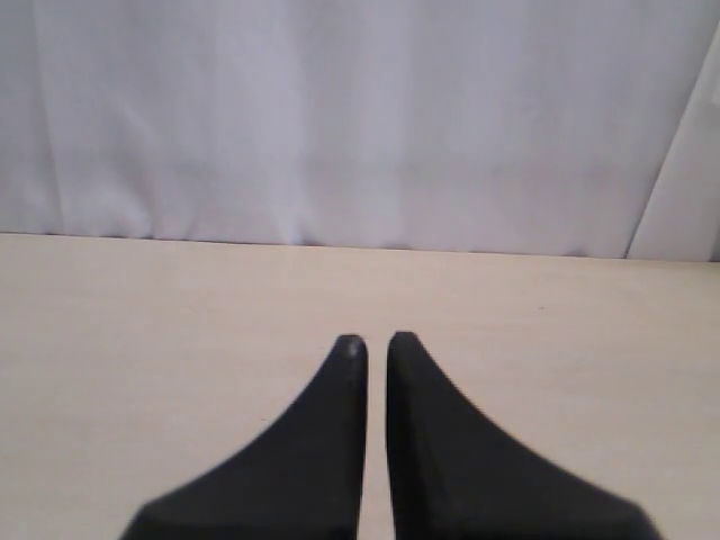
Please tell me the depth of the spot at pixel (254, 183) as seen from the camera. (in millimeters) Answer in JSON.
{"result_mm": 692}

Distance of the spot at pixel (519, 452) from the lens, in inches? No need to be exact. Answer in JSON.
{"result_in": 3}

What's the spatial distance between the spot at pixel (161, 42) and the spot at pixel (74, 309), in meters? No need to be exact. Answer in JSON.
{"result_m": 0.30}

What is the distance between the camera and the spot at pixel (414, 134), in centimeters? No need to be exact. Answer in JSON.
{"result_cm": 66}

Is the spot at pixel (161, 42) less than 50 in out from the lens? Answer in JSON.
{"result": true}

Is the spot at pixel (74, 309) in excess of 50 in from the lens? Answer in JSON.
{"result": false}

